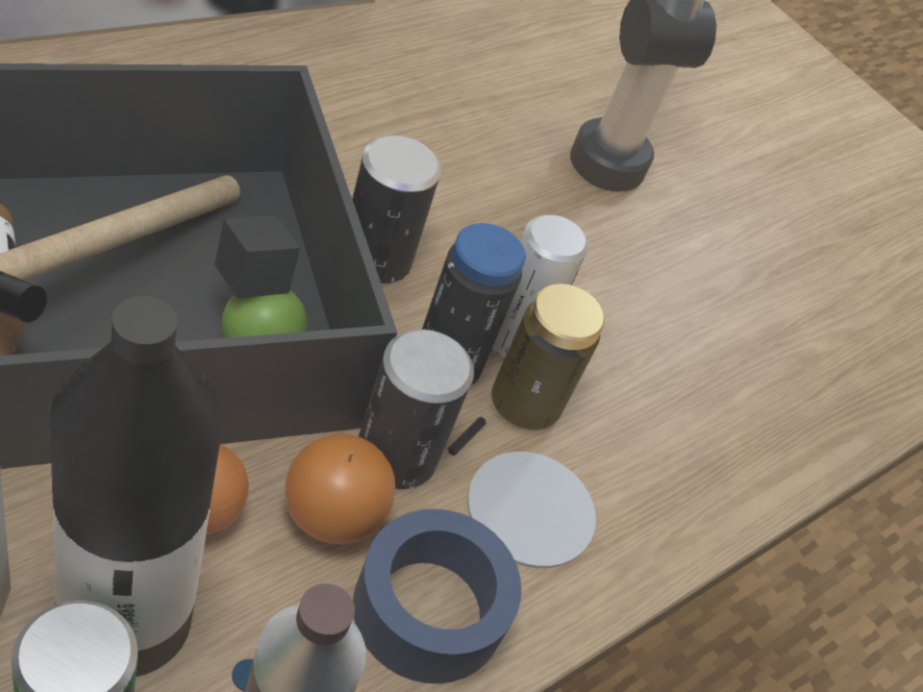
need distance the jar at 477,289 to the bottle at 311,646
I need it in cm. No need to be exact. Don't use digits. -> thirty-three centimetres
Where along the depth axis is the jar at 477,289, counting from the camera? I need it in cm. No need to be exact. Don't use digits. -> eighty-eight centimetres
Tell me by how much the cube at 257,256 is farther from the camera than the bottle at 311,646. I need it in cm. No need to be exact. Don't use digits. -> twenty-three centimetres
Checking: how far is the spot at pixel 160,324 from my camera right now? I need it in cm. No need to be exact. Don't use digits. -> fifty-six centimetres
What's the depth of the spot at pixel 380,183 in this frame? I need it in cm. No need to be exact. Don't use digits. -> ninety-five centimetres
